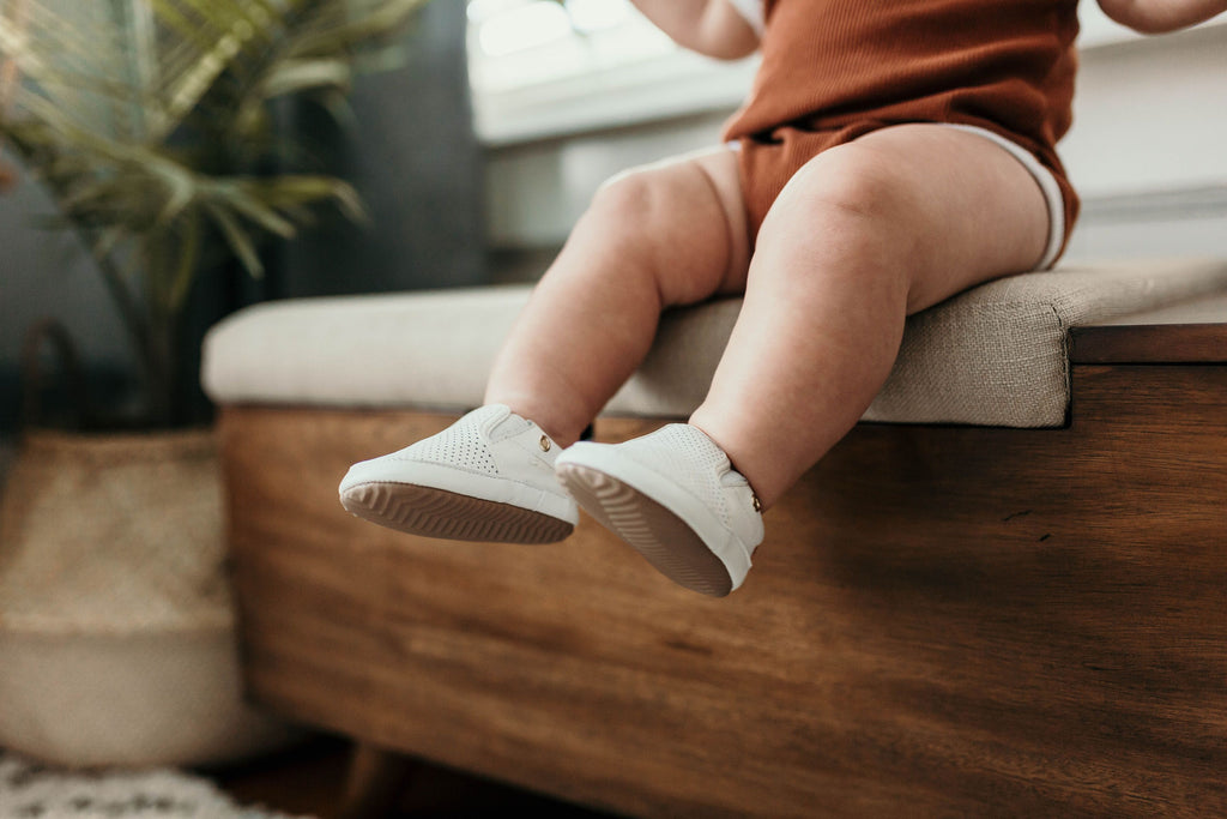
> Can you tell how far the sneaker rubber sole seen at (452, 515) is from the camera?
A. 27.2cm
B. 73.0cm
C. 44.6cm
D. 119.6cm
B. 73.0cm
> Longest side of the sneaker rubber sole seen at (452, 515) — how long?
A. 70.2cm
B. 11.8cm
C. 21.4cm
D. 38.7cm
B. 11.8cm
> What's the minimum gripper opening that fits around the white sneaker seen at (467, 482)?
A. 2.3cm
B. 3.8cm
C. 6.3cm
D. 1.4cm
C. 6.3cm
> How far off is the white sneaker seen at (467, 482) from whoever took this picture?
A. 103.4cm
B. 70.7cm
B. 70.7cm
